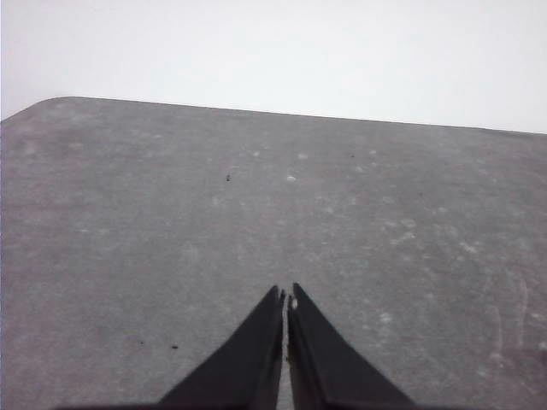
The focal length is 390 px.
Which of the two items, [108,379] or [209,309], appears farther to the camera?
[209,309]

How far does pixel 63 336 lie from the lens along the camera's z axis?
0.835 ft

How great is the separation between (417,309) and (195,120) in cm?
48.5

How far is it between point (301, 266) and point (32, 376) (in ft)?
0.662

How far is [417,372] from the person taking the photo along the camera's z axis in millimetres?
253

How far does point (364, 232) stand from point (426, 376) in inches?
6.44

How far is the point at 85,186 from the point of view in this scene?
1.393ft

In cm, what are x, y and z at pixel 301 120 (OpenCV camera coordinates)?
(3.0, -15.2, 69.8)

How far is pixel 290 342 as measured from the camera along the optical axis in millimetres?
107

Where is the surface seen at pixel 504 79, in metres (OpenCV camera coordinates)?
(0.377, -0.214, 0.669)

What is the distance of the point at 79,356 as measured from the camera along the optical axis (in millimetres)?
242

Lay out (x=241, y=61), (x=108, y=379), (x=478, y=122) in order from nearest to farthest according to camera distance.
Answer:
(x=108, y=379) → (x=241, y=61) → (x=478, y=122)

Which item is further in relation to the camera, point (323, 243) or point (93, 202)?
point (93, 202)

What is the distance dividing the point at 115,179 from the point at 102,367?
0.842 feet

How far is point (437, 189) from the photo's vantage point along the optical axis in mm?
495

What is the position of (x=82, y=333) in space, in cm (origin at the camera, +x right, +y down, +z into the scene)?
(-13.3, 8.5, 25.7)

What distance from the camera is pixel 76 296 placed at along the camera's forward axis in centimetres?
28.5

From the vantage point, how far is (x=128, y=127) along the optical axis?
0.592m

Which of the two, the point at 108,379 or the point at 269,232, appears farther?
the point at 269,232

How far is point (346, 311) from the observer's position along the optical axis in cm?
29.5

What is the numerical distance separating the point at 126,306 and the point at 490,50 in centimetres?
66.8

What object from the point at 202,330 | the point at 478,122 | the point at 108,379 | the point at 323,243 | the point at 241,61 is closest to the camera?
the point at 108,379

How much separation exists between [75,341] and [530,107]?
30.21 inches
